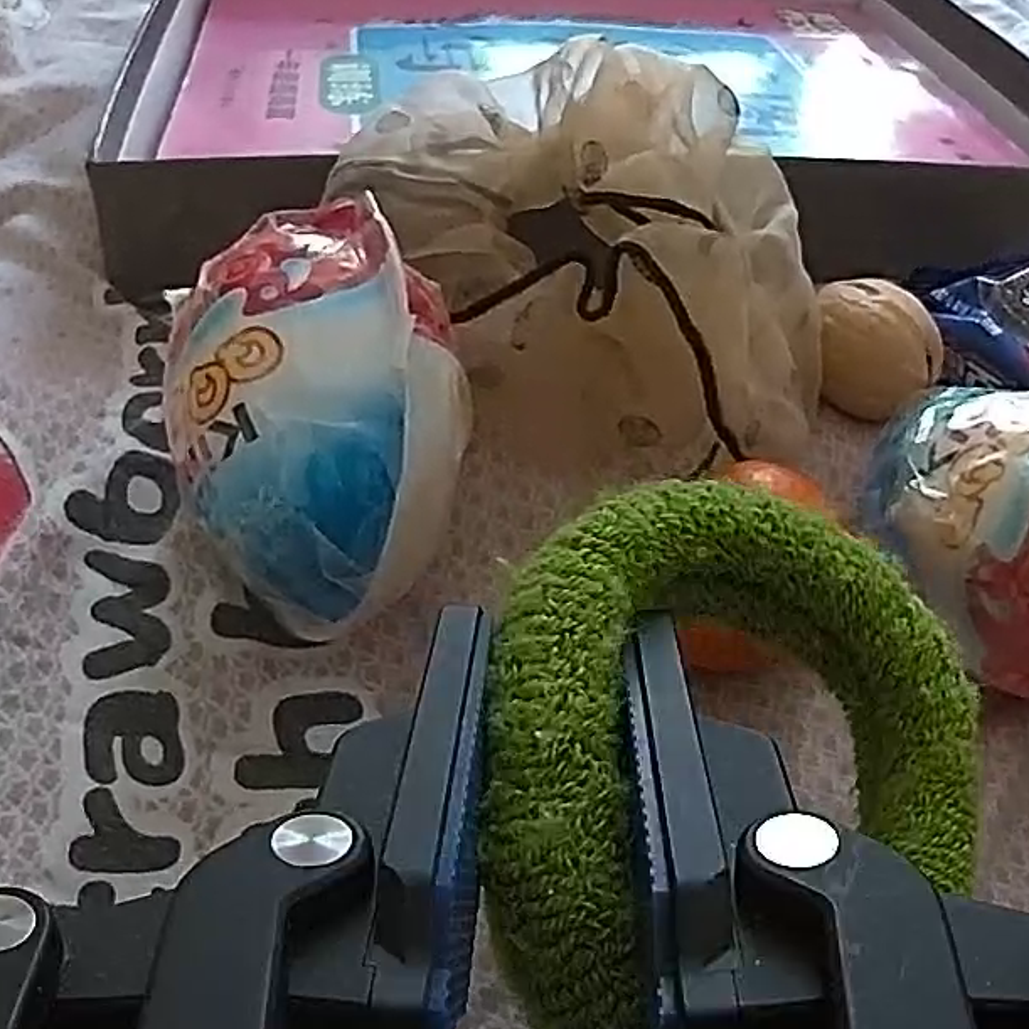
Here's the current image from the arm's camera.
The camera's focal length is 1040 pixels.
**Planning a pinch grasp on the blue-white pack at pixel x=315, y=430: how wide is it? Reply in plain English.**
The width of the blue-white pack at pixel x=315, y=430 is 5.0 centimetres.

